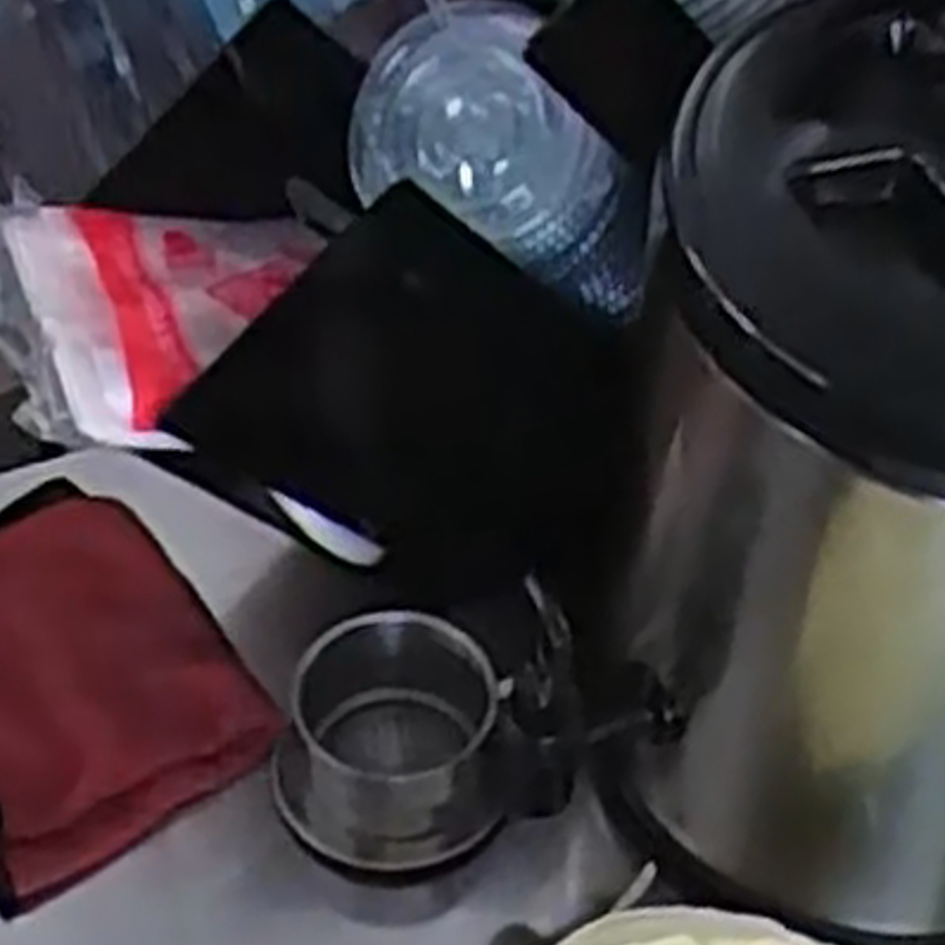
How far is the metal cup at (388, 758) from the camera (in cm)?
67.8
